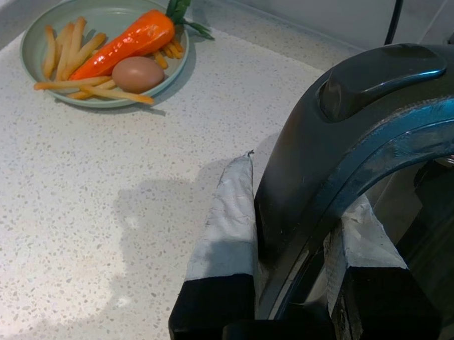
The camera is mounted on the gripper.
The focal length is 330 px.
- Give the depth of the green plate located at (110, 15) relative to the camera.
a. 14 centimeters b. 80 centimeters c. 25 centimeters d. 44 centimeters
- d.
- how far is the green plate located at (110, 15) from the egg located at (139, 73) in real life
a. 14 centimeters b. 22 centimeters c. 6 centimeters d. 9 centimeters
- a.
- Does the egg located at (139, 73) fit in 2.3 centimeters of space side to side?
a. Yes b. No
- b.
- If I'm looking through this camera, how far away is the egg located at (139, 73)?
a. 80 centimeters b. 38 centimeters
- b.
